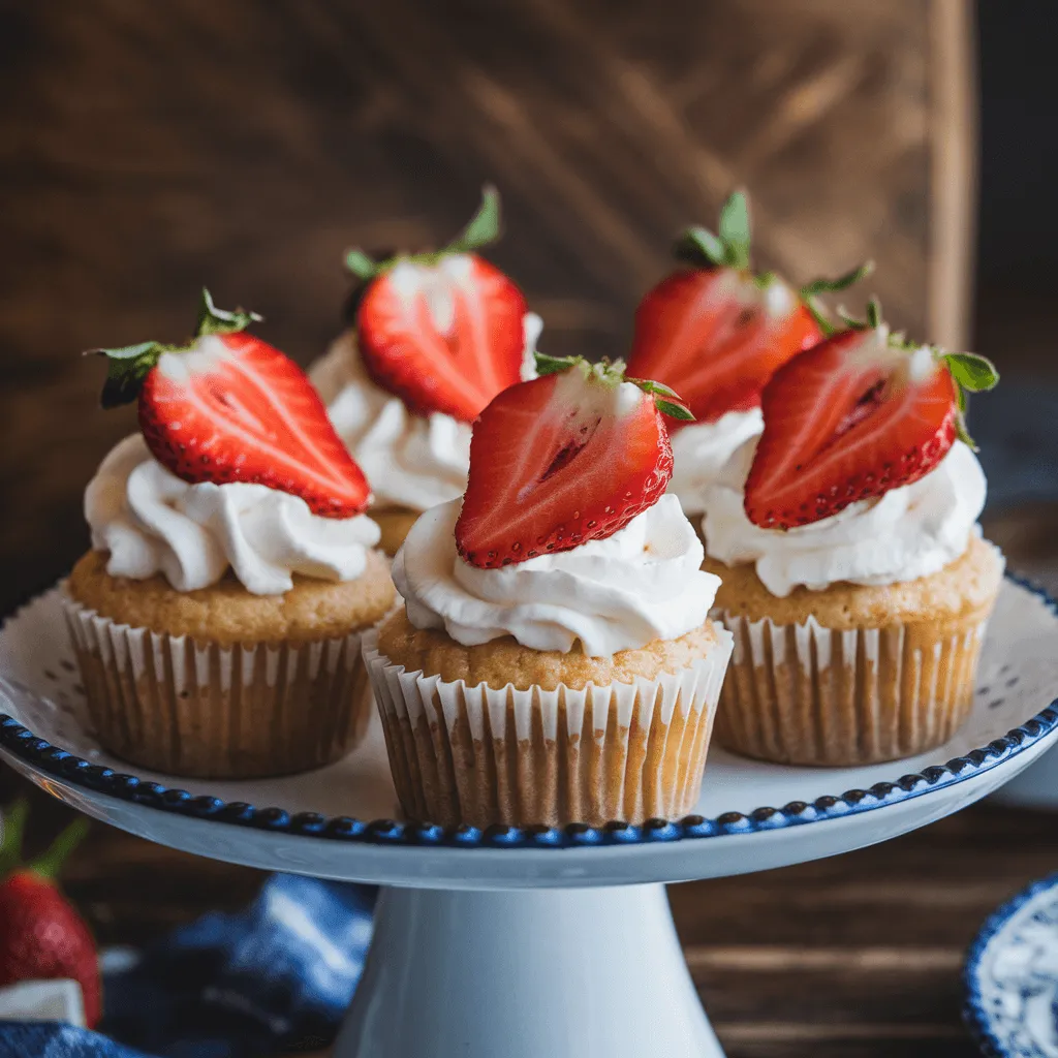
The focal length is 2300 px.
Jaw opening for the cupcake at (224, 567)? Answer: 65 mm
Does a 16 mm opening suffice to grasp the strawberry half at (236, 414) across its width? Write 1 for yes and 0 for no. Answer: 0
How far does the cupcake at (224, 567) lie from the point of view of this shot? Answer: 473 mm
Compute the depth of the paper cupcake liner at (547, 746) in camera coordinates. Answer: 427 mm
